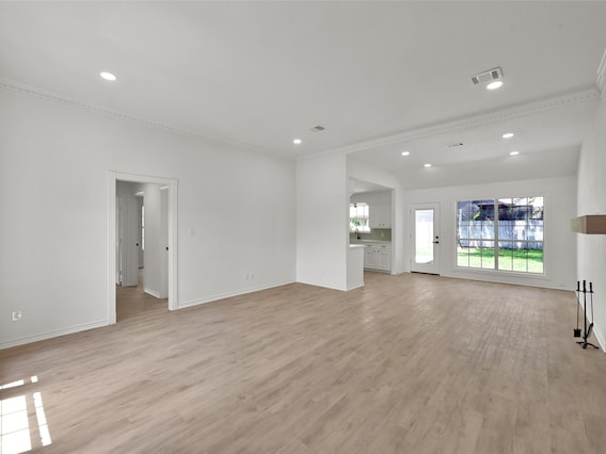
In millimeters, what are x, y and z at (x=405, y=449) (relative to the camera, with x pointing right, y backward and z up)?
(625, -1750, -1350)

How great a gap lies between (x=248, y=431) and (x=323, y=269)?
14.7ft

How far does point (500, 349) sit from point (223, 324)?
3381mm

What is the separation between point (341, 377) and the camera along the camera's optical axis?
8.48ft

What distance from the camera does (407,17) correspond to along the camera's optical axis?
7.22ft

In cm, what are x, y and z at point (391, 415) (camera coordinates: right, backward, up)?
(63, -207, -135)

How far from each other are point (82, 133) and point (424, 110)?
452 cm

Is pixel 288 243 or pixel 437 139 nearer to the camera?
pixel 437 139

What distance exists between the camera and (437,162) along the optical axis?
21.1 feet

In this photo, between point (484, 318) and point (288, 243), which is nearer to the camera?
point (484, 318)

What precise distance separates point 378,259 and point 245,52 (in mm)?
6926

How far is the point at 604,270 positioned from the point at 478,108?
236 centimetres

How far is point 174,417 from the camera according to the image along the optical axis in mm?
2068

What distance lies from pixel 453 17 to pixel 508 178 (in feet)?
19.0

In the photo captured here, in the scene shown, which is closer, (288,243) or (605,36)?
(605,36)

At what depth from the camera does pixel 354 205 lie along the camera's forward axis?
30.4 ft

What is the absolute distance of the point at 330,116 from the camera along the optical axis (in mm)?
4217

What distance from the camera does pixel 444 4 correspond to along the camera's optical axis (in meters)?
2.06

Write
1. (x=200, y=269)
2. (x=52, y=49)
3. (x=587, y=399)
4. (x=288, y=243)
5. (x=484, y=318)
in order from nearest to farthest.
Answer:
(x=587, y=399), (x=52, y=49), (x=484, y=318), (x=200, y=269), (x=288, y=243)

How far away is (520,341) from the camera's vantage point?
3381 millimetres

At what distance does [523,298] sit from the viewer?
5.33m

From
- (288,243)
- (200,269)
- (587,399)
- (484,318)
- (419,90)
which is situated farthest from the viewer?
(288,243)

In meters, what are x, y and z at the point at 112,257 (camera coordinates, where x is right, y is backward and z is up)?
(-2.61, -4.02, -0.42)
